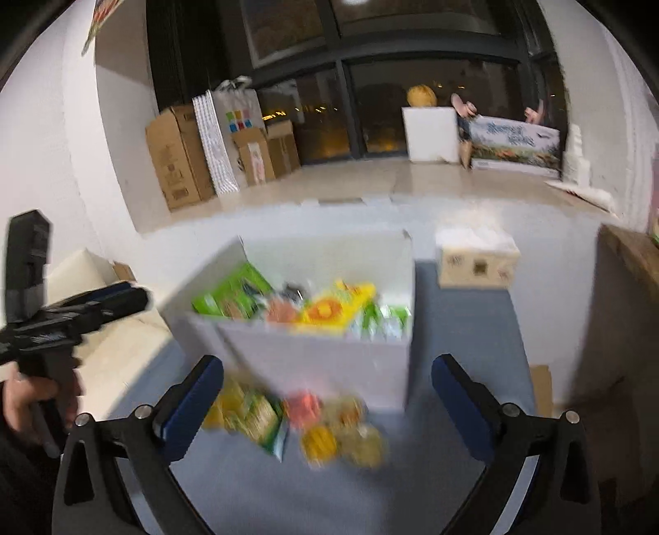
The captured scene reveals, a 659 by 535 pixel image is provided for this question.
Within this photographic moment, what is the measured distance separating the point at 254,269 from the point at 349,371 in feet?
0.925

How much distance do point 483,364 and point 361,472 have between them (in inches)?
7.45

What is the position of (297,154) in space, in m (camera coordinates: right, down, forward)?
(-0.117, -0.560, 0.986)

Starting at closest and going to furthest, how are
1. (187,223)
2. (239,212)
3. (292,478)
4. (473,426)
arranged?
1. (473,426)
2. (292,478)
3. (239,212)
4. (187,223)

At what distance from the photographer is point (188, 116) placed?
0.664m

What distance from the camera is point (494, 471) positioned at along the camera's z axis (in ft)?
0.133

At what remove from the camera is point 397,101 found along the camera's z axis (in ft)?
2.392

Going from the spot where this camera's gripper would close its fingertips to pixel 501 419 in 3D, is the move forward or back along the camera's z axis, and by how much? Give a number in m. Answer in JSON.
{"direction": "back", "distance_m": 0.071}

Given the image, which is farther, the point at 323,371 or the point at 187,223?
the point at 187,223

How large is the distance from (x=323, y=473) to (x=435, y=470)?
0.107 meters

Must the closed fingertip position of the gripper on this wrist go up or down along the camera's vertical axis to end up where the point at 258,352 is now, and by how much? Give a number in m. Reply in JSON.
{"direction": "down", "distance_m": 0.029}

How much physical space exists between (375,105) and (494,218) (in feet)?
2.277

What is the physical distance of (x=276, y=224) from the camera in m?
0.541

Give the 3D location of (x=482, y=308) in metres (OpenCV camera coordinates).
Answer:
(0.239, 0.036, 0.331)

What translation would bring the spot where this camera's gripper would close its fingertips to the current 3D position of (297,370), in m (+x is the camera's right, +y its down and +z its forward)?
(-0.027, 0.046, 0.103)

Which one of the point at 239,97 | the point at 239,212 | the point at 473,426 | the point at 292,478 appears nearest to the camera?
the point at 473,426

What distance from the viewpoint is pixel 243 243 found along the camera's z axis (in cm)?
42.5

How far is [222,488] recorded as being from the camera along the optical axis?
0.185 m

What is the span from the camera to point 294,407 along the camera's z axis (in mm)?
241

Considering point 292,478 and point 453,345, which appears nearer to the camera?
point 292,478

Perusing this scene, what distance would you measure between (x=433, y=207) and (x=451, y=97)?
0.613 m

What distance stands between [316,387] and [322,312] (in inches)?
4.75

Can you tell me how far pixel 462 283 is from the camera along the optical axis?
36.7cm

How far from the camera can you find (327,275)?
1.348 ft

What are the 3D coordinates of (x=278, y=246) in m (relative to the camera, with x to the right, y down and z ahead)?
(-0.076, -0.062, 0.409)

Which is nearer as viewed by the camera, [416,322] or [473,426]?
[473,426]

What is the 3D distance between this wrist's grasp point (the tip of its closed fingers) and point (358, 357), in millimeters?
74
